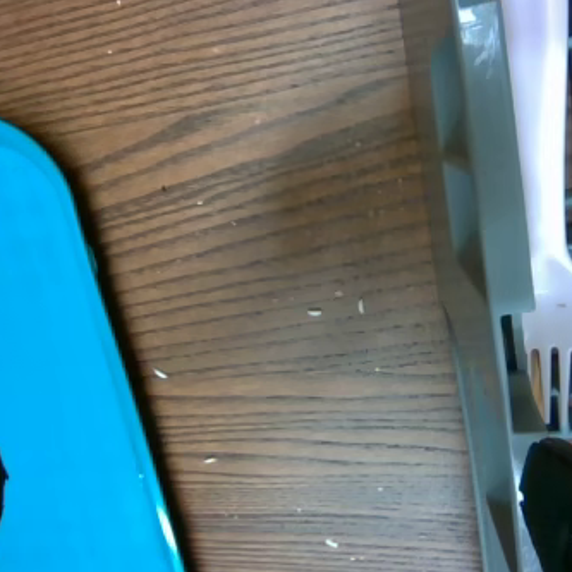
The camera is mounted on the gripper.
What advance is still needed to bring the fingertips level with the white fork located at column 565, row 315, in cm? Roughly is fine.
9

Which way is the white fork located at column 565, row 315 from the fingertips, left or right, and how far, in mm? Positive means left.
-99

